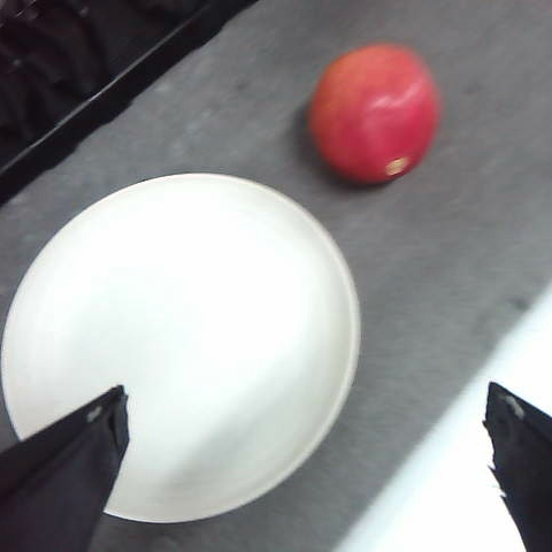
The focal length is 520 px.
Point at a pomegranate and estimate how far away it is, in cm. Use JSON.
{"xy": [374, 113], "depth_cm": 30.3}
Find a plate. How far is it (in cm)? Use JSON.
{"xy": [184, 338], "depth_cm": 32.5}
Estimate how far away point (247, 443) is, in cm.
30.2
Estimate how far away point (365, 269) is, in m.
0.342
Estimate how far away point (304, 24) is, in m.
0.408
